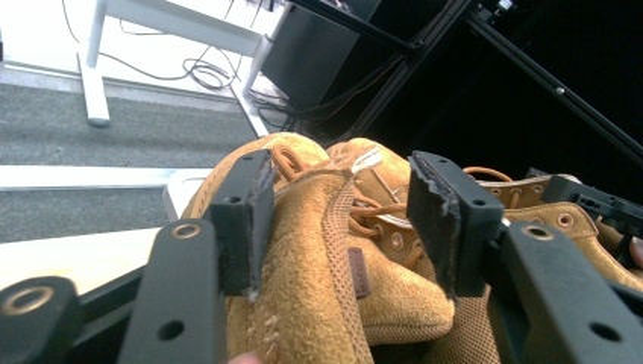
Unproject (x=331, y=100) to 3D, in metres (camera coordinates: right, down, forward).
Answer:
(0.055, -0.442, 1.792)

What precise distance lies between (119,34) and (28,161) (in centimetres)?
99.0

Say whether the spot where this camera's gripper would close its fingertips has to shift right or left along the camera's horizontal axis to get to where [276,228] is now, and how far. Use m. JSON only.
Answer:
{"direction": "left", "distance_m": 0.023}

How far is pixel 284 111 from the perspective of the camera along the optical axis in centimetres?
206.5

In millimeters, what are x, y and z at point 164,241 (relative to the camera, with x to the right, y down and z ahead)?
(-34, 13, 71)

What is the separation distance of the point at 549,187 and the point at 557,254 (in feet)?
0.788

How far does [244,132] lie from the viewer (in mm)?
1721

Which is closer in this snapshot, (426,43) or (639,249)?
(639,249)

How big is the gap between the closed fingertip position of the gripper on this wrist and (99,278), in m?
0.334

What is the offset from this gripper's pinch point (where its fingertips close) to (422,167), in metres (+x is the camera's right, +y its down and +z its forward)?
(0.022, -0.006, -0.008)

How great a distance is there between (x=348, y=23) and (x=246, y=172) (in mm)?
1135

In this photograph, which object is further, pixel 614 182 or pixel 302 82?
pixel 302 82

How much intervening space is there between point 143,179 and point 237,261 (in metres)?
1.266

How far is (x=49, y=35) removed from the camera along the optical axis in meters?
1.408

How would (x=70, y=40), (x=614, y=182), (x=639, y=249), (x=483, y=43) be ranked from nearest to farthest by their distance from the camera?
(x=639, y=249)
(x=614, y=182)
(x=483, y=43)
(x=70, y=40)

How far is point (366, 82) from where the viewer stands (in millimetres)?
1601

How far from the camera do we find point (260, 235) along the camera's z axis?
3.52 inches

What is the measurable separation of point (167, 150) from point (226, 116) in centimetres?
46.6

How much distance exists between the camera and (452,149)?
4.667 feet

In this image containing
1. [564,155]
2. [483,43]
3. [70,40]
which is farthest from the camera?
[70,40]

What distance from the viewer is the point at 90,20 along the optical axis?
1291 mm

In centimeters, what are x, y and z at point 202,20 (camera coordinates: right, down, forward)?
(-55.1, -75.0, 151.9)

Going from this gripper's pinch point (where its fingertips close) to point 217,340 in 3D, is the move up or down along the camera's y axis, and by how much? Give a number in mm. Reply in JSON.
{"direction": "down", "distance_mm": 23}

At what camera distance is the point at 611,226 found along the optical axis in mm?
249

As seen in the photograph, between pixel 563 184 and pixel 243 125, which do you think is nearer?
pixel 563 184

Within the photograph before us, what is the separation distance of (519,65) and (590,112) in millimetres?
266

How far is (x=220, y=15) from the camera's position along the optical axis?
5.331 ft
